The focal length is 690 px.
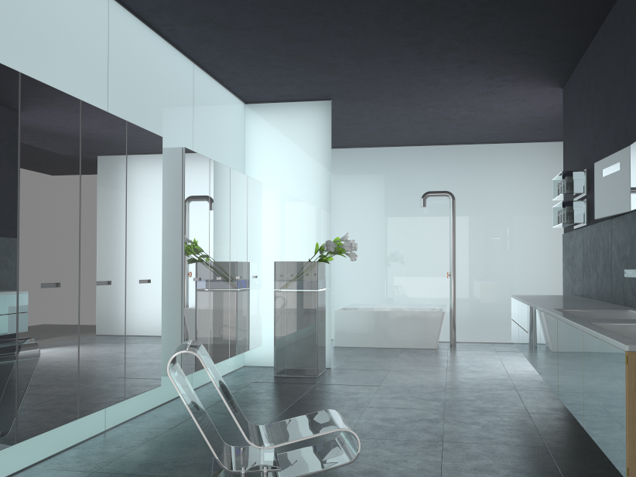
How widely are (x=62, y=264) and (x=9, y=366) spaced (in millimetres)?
798

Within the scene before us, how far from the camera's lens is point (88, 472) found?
15.3 ft

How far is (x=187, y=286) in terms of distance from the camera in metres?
6.68

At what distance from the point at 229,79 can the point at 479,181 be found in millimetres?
6074

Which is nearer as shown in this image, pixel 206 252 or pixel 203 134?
pixel 206 252

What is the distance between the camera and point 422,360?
34.1 ft

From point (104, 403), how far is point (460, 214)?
363 inches

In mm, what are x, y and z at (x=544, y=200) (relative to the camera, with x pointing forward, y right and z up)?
(12770, 4224, 707)

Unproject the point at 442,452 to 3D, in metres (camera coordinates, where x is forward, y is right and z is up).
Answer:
(5.17, 0.94, -1.63)

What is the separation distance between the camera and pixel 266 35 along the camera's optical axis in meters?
7.07

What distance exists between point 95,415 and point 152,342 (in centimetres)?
75

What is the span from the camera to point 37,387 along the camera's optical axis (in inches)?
168

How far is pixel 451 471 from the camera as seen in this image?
4690 mm

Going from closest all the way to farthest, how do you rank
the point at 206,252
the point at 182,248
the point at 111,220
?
1. the point at 111,220
2. the point at 182,248
3. the point at 206,252

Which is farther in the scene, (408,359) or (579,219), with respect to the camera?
(408,359)

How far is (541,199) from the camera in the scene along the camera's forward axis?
503 inches

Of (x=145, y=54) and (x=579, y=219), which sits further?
(x=579, y=219)

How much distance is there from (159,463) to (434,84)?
19.7 ft

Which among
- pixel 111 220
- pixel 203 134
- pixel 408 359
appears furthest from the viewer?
pixel 408 359

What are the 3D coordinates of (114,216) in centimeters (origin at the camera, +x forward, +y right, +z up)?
(525, -155, 17)

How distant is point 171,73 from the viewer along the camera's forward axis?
7.36 metres

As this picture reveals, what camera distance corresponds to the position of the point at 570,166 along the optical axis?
27.9 ft

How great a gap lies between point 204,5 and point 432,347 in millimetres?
7526
